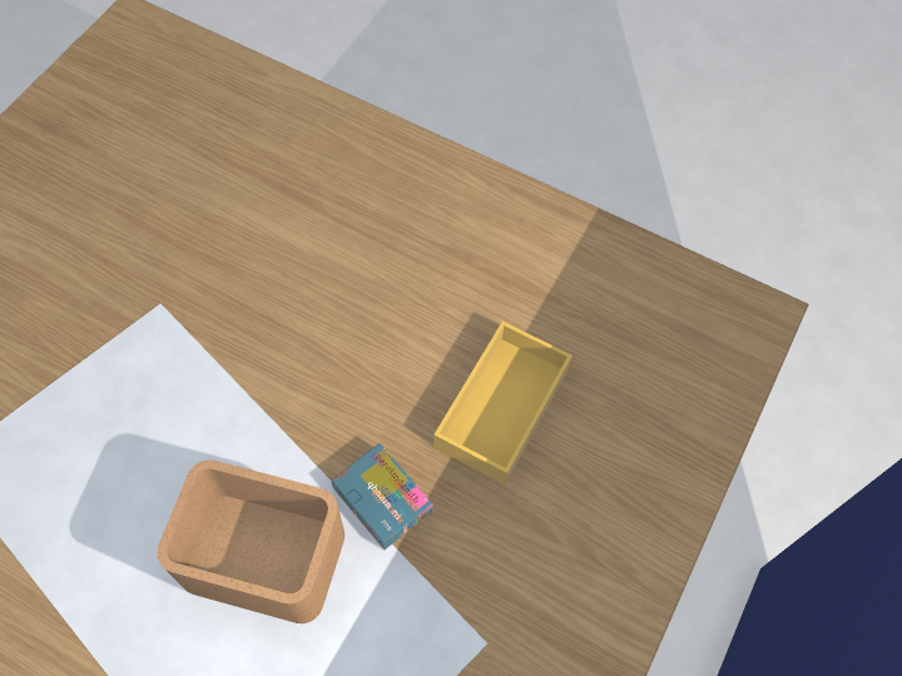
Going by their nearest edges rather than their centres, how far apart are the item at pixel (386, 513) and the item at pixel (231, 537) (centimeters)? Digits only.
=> 1.4
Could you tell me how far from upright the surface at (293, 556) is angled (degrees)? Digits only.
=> 90
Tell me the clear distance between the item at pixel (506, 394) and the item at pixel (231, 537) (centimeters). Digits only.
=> 10.6
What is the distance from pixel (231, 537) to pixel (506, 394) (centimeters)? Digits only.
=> 27.4
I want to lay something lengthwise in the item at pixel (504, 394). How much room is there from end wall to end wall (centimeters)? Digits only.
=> 12.3
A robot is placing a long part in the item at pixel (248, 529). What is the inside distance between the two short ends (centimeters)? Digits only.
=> 10.9
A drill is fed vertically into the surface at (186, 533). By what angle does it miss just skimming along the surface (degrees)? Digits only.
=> 0
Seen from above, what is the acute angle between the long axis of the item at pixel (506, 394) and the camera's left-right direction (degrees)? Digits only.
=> 61
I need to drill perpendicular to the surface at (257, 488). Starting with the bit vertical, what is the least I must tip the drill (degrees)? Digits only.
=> 90
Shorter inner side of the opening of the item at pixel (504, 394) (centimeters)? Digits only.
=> 6.5
